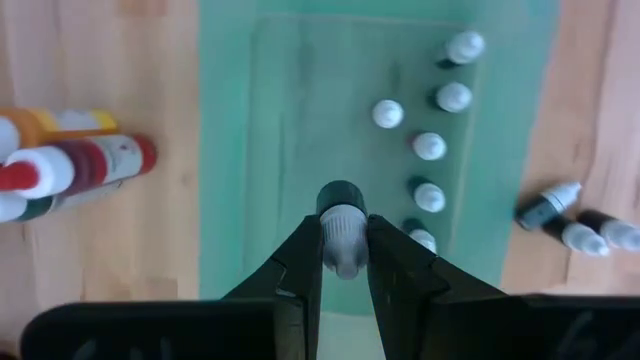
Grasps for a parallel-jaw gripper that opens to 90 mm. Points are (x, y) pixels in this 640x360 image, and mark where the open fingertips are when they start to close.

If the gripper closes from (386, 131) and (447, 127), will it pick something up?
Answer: No

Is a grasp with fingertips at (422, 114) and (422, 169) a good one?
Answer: Yes

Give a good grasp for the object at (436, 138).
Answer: [[410, 167], [430, 116]]

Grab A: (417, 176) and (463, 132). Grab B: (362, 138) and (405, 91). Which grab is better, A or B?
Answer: B

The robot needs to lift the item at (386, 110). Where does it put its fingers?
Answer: [[382, 142], [383, 87]]

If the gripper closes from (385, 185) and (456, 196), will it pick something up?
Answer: Yes

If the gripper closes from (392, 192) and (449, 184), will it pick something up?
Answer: Yes

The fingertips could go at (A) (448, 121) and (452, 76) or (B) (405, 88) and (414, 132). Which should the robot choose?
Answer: A

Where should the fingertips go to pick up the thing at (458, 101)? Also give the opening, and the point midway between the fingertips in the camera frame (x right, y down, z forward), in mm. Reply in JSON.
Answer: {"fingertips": [[438, 76], [451, 119]], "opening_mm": 31, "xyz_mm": [87, -55, 222]}

